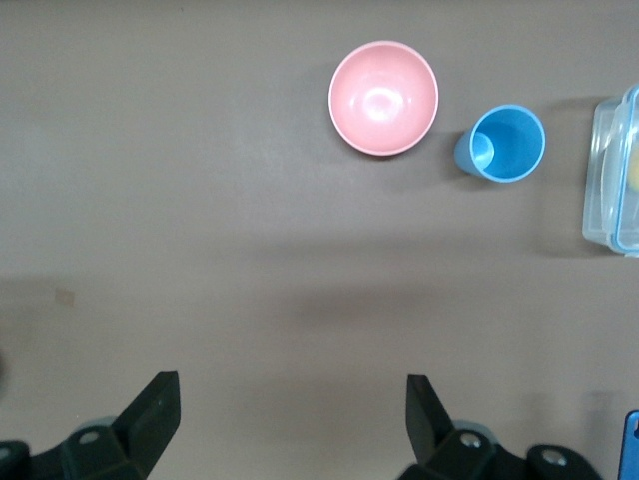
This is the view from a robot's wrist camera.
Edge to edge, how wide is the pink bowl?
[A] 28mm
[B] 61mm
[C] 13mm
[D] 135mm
[D] 135mm
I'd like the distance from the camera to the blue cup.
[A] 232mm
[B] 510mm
[B] 510mm
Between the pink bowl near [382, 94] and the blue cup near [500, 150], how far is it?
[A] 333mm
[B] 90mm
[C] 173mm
[C] 173mm
